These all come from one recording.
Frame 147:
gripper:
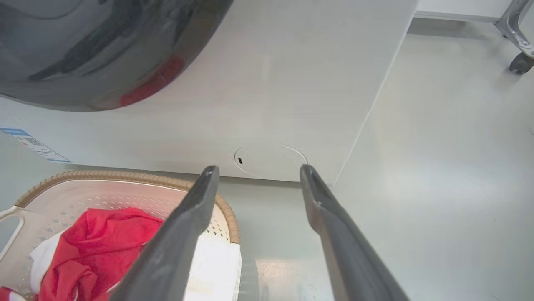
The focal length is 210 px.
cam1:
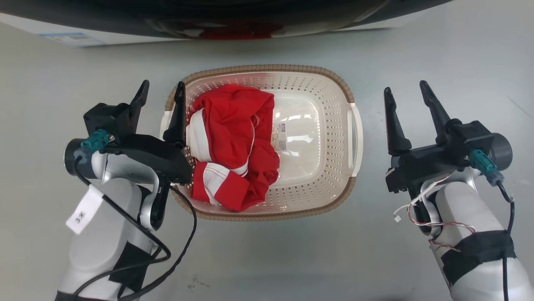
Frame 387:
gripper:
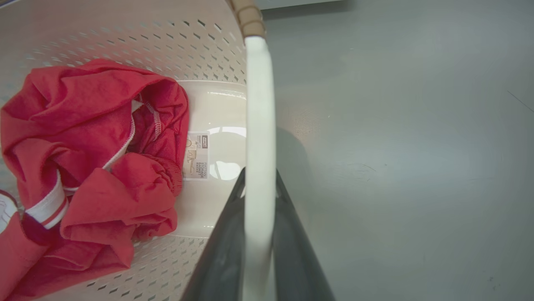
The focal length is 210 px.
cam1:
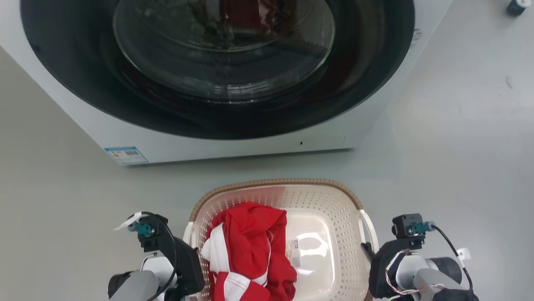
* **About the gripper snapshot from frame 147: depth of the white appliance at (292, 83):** 22.4 cm
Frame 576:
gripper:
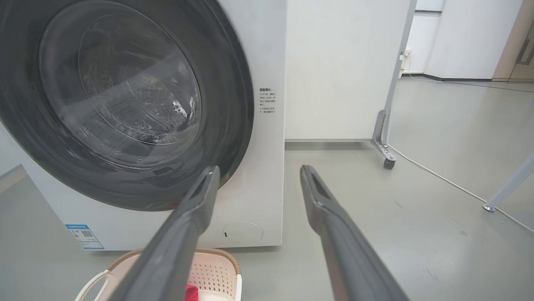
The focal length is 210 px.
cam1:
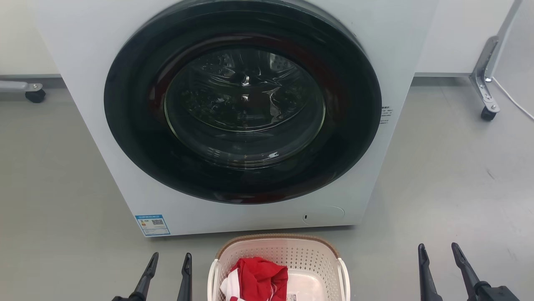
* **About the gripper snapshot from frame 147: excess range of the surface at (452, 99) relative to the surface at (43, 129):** 17.6 cm
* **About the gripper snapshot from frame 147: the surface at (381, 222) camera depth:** 35.2 cm
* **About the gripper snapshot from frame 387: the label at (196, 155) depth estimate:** 24.4 cm
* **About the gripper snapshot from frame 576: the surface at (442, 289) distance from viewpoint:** 50.2 cm
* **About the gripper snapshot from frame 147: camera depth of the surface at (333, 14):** 16.6 cm
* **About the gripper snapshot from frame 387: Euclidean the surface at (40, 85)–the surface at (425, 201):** 36.4 cm
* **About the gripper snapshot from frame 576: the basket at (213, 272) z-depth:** 49.5 cm
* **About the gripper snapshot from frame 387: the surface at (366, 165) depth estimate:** 21.8 cm
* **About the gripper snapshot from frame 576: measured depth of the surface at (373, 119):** 103.5 cm
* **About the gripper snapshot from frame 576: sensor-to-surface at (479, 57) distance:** 243.1 cm
